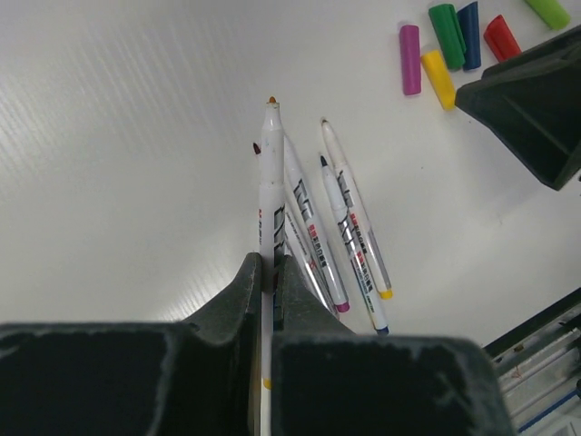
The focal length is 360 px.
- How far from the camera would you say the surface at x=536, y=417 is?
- Maybe 31.8 centimetres.
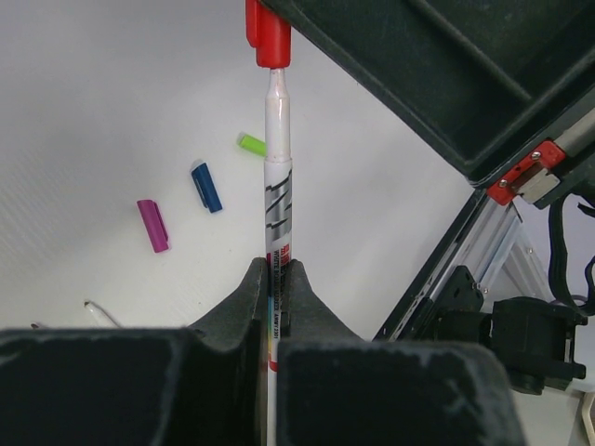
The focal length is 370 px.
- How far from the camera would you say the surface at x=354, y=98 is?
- Maybe 42.6 centimetres.
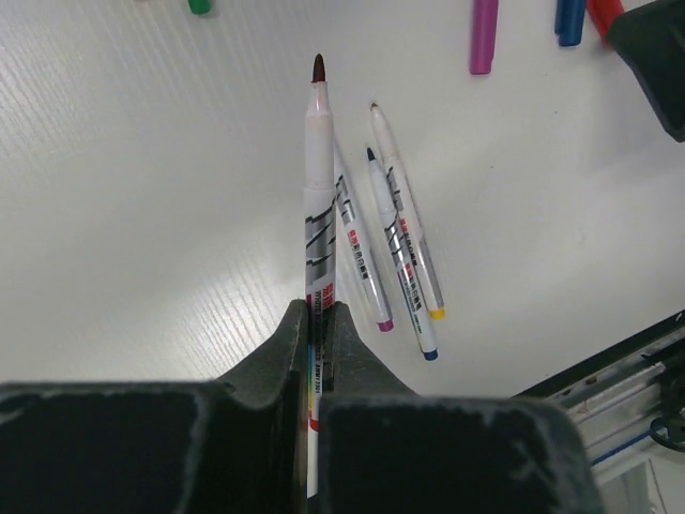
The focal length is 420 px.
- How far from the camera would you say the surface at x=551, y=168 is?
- Maybe 25.6 centimetres.
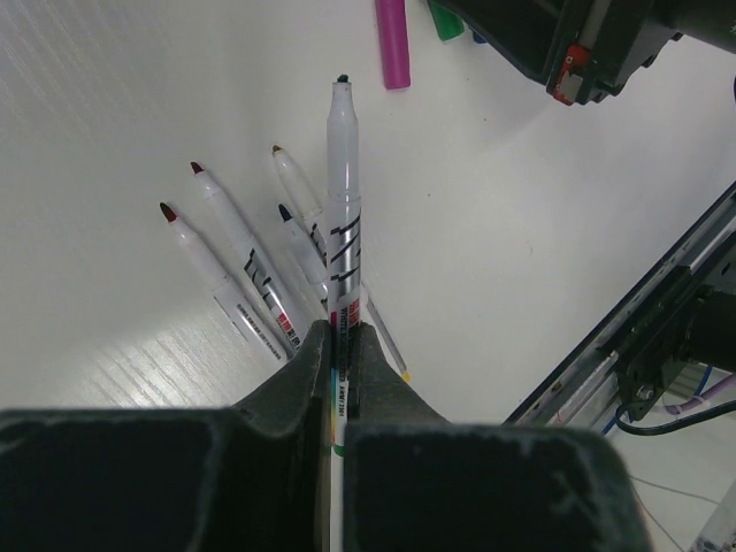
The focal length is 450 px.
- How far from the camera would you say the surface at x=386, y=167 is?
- Maybe 20.5 centimetres.
